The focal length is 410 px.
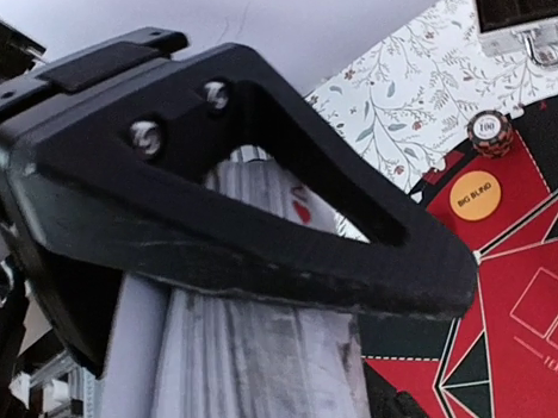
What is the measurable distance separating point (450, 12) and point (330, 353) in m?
0.526

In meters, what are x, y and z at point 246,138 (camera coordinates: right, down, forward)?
(-0.008, -0.017, 0.095)

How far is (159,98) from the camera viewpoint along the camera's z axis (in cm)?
7.5

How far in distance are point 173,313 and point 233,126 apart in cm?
4.4

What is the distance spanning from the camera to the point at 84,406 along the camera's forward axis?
615 mm

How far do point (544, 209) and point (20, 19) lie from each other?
663 mm

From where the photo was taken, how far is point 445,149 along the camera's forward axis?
382 mm

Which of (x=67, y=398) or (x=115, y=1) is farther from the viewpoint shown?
(x=67, y=398)

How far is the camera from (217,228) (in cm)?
6.4

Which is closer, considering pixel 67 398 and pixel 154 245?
pixel 154 245

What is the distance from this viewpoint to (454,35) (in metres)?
0.434

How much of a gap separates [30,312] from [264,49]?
540 mm

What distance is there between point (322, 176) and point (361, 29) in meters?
0.560

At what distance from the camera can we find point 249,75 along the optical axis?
0.090m

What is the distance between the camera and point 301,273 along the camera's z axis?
65 millimetres

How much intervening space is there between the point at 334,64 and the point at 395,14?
0.125 metres

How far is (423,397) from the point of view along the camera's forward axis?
293 mm

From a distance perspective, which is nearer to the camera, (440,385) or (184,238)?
(184,238)

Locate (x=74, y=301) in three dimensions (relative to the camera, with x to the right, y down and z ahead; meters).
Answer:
(-0.047, 0.021, 0.083)

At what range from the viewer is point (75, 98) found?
0.237 feet

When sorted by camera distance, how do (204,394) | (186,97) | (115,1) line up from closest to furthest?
(204,394) → (186,97) → (115,1)

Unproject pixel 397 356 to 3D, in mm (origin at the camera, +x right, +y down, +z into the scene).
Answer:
(101, 128, 324)

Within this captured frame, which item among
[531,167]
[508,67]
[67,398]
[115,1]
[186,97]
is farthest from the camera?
[67,398]
